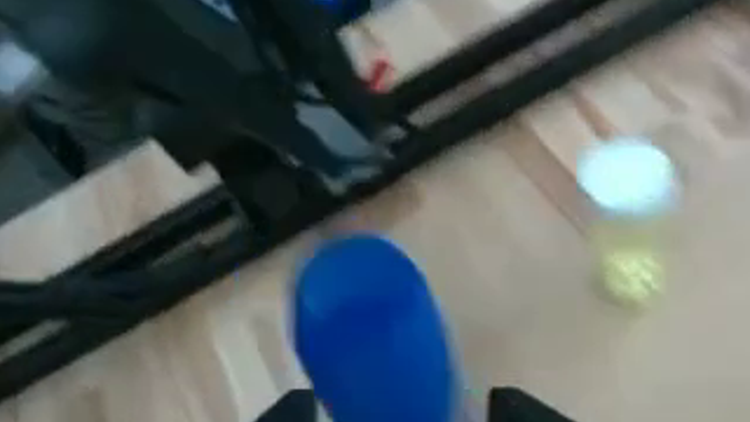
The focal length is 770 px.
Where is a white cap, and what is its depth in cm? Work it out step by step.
Location: (624, 172)
Opposite edges: (577, 178), (676, 178)
Size in pixels = 676 - 577 = 99 px
Real size ~ 2.8 cm
Distance from the camera = focal length * real size / size in pixels = 770 * 2.8 / 99 = 21.8 cm
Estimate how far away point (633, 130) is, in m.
0.495
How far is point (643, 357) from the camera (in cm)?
26.2
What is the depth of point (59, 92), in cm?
19.1
